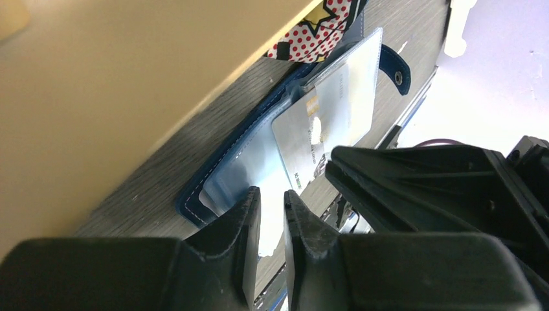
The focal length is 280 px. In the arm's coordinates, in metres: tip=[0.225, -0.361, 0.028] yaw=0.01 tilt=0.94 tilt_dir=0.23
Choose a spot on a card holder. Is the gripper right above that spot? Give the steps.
Card holder: at (245, 164)
Going straight down, the gripper lands at: (249, 179)
Gap right in the image ≈ -0.009 m
Gap up in the image ≈ 0.020 m
Image right, in the arm's axes = (cos(yaw), sin(yaw)) = (cos(0.01), sin(0.01)) = (1.000, 0.010)
Image up, in the arm's axes = (-sin(yaw), cos(yaw)) = (-0.010, 1.000)
Move = gap right * image right + gap up * image up = -0.009 * (1.000, 0.010) + 0.020 * (-0.010, 1.000) = (-0.009, 0.020) m
Target = tip + move = (0.225, -0.361) + (-0.009, 0.020) = (0.216, -0.341) m
Distance to move = sqrt((-0.009)^2 + 0.020^2) = 0.022 m
Lined up (within 0.02 m)? 0.022 >= 0.02, so no
